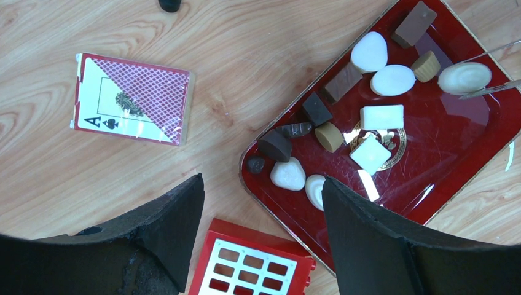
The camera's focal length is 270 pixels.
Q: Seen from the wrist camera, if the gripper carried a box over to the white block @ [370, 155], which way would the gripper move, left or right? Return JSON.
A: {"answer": "right"}
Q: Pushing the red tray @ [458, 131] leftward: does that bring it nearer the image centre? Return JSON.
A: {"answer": "yes"}
